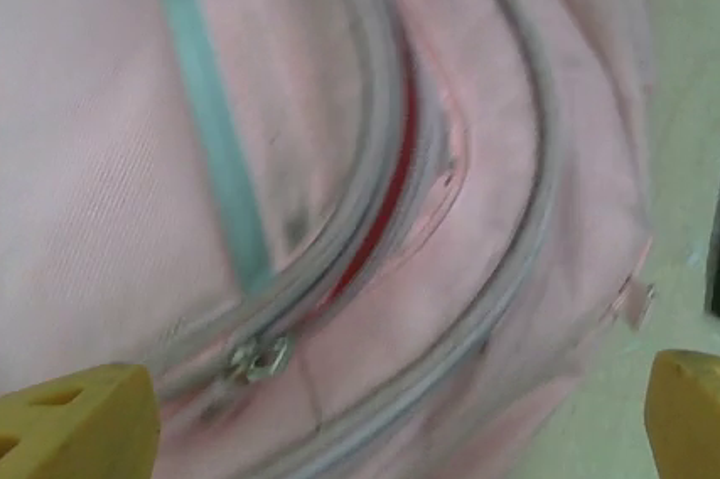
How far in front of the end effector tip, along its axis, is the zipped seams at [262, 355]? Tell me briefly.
Still 3.9cm.

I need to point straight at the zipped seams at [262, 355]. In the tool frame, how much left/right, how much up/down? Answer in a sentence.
Move the gripper 2.9cm left and 3.2cm down.

